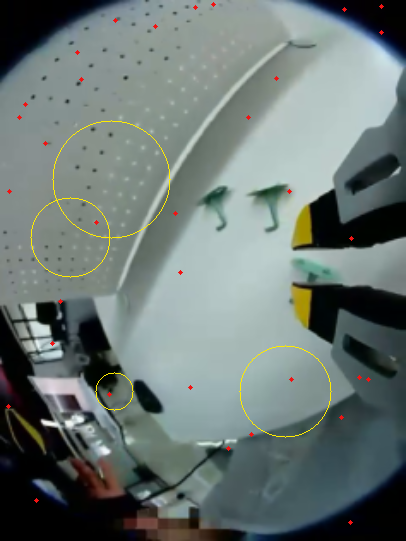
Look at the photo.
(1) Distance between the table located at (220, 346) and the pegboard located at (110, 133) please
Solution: ~0.304 m.
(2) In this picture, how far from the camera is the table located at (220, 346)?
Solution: ~0.213 m.
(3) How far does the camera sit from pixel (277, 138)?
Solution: ~0.157 m.
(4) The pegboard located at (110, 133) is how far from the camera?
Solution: ~0.149 m.
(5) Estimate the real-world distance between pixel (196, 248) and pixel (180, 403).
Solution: ~0.292 m.
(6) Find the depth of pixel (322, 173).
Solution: ~0.134 m.
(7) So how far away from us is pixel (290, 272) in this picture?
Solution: ~0.161 m.
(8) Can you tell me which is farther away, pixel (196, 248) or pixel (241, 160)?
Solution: Pixel (196, 248).
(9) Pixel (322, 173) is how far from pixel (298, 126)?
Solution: ~0.070 m.
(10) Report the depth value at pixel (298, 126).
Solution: ~0.138 m.
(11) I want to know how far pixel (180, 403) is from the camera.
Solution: ~0.270 m.
